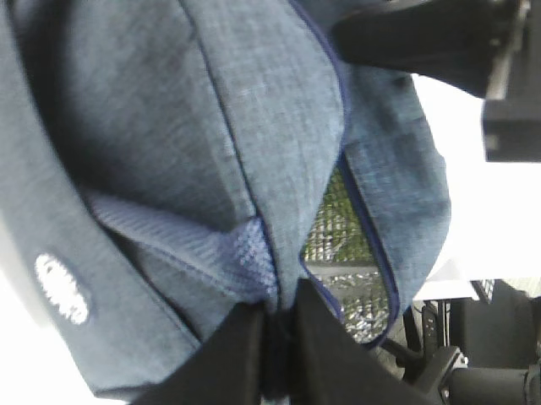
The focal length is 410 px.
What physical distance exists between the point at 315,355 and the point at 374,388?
1.4cm

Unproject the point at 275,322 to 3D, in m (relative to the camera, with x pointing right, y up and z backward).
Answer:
(0.001, -0.031, -0.096)

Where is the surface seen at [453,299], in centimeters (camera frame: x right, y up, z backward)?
(55.1, -33.5, -126.4)

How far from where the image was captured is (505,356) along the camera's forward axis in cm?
130.7

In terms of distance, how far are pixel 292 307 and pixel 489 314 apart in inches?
55.06

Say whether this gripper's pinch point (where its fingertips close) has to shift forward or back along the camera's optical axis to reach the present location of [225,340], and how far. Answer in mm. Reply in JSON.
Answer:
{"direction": "back", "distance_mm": 38}

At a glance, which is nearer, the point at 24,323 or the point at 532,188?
the point at 24,323

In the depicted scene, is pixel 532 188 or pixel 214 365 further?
pixel 532 188

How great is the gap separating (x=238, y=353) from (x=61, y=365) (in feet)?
0.753

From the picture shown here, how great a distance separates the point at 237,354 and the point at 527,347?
5.643 feet

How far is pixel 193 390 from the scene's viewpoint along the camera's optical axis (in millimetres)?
65

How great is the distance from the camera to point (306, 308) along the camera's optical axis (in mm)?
97

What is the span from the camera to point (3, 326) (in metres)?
0.238

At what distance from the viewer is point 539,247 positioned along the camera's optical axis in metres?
0.703

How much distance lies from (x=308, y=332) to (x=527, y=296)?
179.9 cm

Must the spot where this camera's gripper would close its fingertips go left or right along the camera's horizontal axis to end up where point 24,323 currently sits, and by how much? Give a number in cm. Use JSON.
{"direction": "left", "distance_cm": 14.6}

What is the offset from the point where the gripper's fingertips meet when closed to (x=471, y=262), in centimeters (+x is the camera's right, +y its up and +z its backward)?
(36.5, -10.2, -65.0)

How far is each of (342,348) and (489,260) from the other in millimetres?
776

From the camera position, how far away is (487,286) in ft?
3.301

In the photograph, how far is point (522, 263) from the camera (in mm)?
727

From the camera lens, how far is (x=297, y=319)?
0.095m

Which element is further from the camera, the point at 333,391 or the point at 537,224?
the point at 537,224

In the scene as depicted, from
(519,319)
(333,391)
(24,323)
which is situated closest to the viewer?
(333,391)

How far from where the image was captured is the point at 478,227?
2.419 feet

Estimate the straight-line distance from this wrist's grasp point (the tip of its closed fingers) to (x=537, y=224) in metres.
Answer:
0.720

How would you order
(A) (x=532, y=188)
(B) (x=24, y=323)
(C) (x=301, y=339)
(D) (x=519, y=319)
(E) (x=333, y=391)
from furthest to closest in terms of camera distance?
1. (D) (x=519, y=319)
2. (A) (x=532, y=188)
3. (B) (x=24, y=323)
4. (C) (x=301, y=339)
5. (E) (x=333, y=391)

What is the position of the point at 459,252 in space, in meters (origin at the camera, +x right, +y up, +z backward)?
(0.348, -0.119, -0.773)
